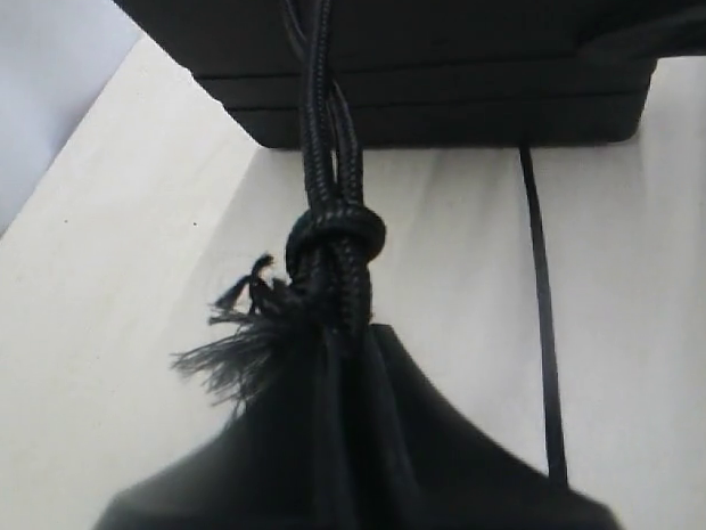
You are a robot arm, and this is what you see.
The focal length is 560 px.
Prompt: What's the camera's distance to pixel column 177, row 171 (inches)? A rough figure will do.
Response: That's 19 inches.

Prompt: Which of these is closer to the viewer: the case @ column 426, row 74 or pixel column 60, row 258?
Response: The case @ column 426, row 74 is nearer.

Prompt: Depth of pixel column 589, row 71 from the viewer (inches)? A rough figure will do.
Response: Estimated at 11 inches.

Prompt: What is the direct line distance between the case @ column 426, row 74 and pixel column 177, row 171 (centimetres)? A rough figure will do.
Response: I get 25 centimetres.

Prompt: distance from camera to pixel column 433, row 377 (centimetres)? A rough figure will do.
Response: Maybe 31 centimetres.

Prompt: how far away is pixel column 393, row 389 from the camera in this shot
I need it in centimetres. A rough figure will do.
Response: Its depth is about 9 centimetres.

